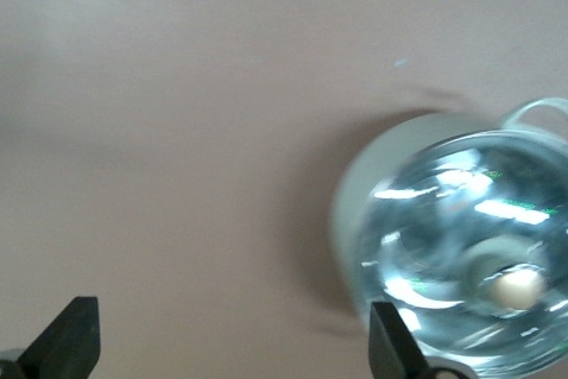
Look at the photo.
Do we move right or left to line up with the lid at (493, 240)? Right
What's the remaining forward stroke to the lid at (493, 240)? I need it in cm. About 26.5 cm
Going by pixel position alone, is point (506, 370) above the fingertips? No
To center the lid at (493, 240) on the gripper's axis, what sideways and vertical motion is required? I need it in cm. Right 22.7 cm / down 4.6 cm
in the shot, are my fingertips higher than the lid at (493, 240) No
